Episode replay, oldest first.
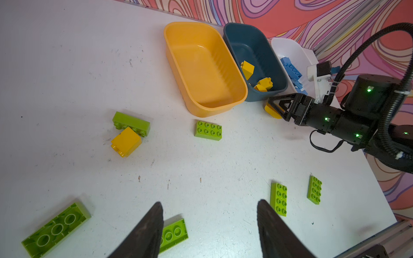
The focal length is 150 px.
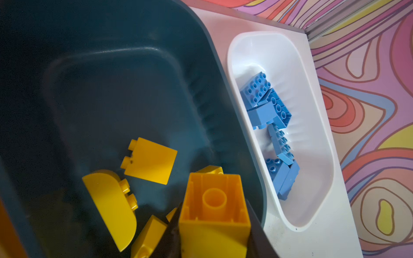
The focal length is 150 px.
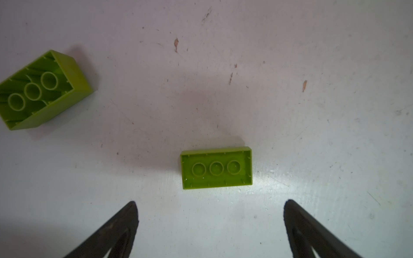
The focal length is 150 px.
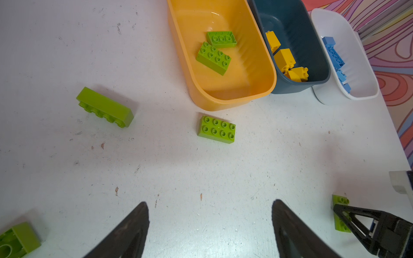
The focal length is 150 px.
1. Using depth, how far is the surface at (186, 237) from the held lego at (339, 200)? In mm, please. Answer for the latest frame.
331 millimetres.
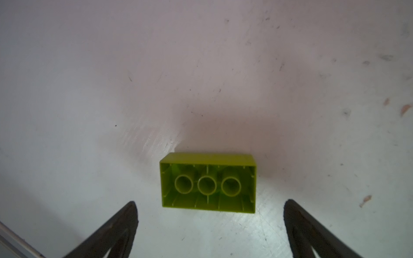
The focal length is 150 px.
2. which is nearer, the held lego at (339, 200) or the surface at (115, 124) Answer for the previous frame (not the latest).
The surface at (115, 124).
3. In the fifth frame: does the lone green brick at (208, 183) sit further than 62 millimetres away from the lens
Yep.
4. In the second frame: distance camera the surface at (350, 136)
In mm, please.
420 millimetres.
